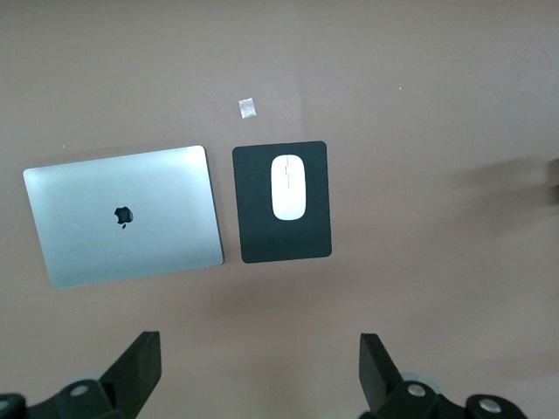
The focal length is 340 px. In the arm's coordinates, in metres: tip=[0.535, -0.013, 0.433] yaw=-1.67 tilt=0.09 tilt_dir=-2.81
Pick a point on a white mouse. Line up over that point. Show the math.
White mouse: at (288, 168)
Going straight down, the gripper lands at: (266, 206)
Offset right in the image ~ 0.040 m
Offset up in the image ~ 0.066 m
Image right, in the arm's axes = (cos(yaw), sin(yaw)) = (cos(-1.67), sin(-1.67)) = (-0.099, -0.995)
Image up, in the arm's axes = (-sin(yaw), cos(yaw)) = (0.995, -0.099)
Move = offset right * image right + offset up * image up = 0.040 * (-0.099, -0.995) + 0.066 * (0.995, -0.099) = (0.062, -0.046) m
Target = tip + move = (0.535, -0.013) + (0.062, -0.046) = (0.597, -0.059) m
Distance to move = sqrt(0.062**2 + (-0.046)**2) = 0.077 m
Lined up before moving (within 0.02 m)? 0.077 >= 0.02, so no
